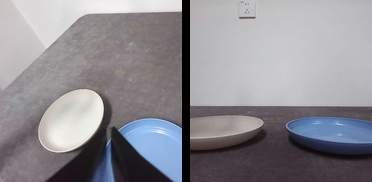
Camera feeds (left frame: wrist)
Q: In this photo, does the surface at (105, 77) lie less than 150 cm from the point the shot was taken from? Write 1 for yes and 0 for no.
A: 1
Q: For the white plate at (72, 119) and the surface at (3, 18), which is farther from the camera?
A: surface at (3, 18)
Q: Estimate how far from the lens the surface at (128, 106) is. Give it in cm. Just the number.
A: 49.1
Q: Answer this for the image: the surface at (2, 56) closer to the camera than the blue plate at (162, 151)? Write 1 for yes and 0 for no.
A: 0
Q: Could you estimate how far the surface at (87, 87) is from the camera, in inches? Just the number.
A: 24.1
